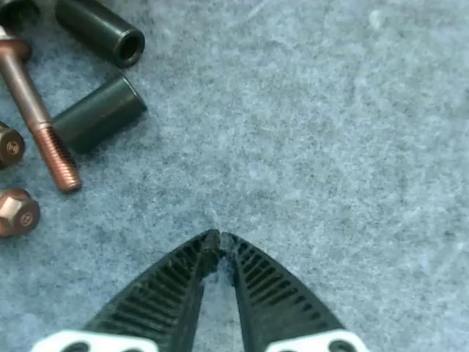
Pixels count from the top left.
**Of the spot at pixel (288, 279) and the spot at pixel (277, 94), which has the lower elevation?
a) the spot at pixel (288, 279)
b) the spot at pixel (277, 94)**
b) the spot at pixel (277, 94)

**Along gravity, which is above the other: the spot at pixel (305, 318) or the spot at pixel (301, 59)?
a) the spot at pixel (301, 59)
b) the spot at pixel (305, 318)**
b) the spot at pixel (305, 318)

